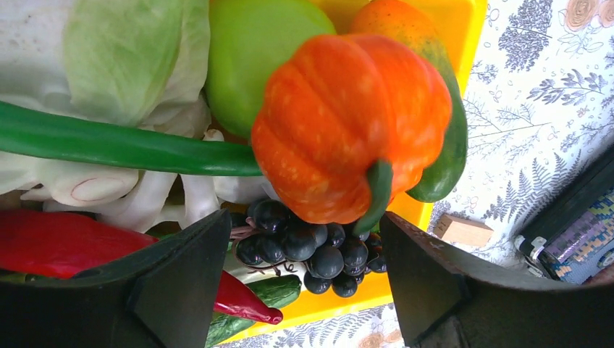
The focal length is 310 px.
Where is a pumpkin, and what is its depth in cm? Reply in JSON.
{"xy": [352, 119], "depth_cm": 9.9}
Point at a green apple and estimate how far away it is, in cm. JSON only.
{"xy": [261, 28], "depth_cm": 13.5}
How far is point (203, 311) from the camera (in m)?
0.112
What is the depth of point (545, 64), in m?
0.292
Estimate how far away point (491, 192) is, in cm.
35.1
